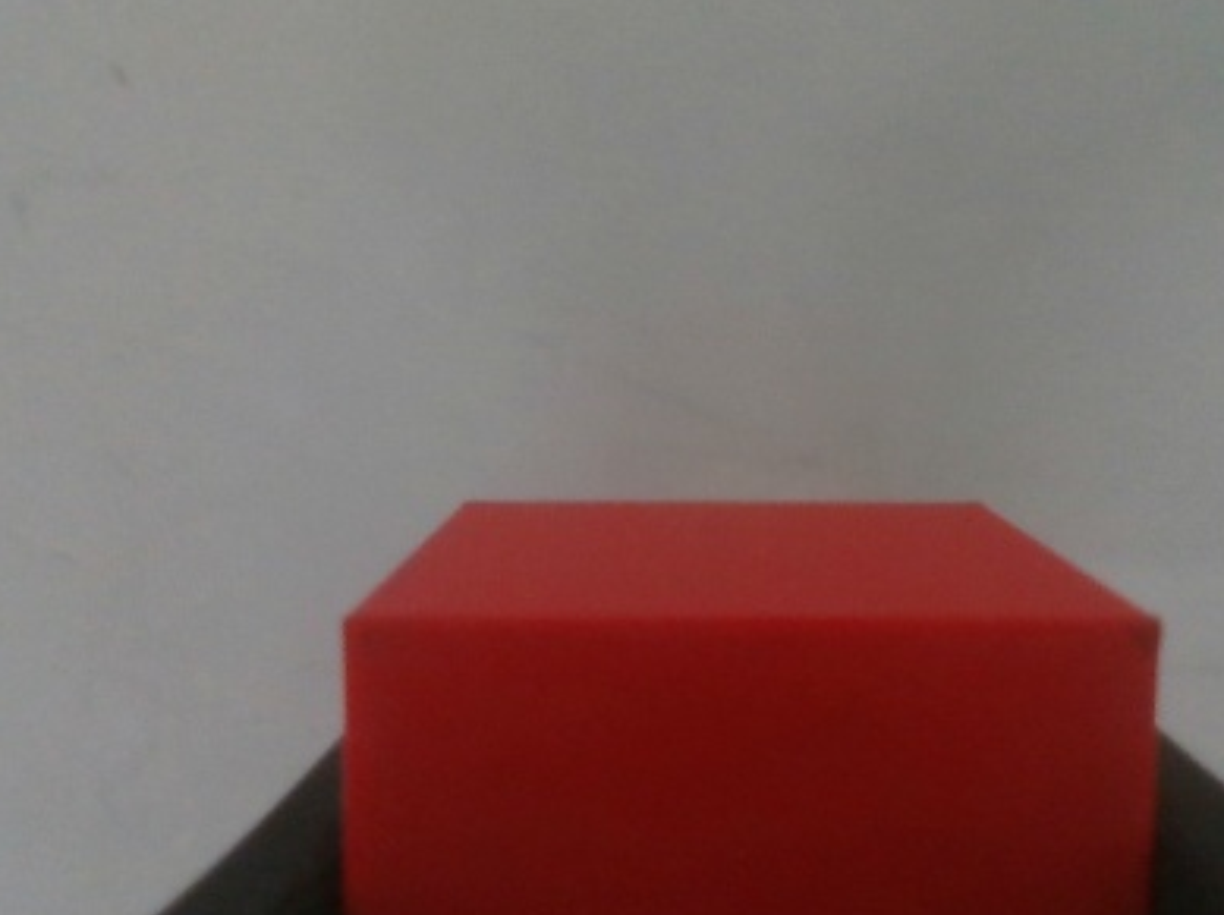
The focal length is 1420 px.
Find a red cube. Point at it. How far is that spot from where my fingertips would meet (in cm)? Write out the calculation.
Where the fingertips would meet: at (761, 808), depth ≈ 11.9 cm
Red cube: at (753, 727), depth ≈ 9.4 cm
Forward = object depth − fingertip depth = 9.4 − 11.9 = -2.5 cm
Right of the fingertips ≈ -0.1 cm
Down from the fingertips ≈ -1.1 cm
Straight-line distance = √(forward² + right² + down²) = √((-2.5)² + (-0.1)² + (-1.1)²) = 2.7 cm
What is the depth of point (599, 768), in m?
0.093
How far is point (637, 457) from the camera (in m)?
0.179
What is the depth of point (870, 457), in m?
0.181
